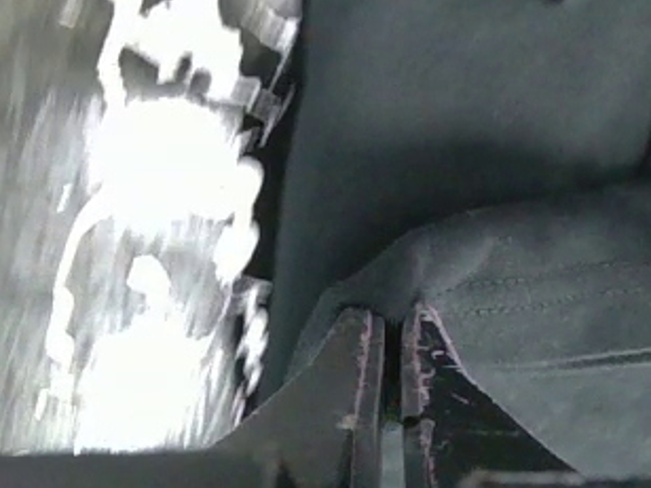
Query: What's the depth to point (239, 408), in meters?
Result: Relative to the camera, point (239, 408) sits at a depth of 0.093 m.
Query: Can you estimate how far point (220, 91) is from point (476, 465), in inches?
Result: The segment joining point (476, 465) and point (220, 91) has a length of 4.1 in.
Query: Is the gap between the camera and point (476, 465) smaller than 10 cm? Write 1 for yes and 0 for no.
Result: 1
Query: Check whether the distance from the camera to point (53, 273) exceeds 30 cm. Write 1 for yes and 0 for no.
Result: 0
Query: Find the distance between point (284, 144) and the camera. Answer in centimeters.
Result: In camera coordinates, point (284, 144) has a depth of 17.3 cm.
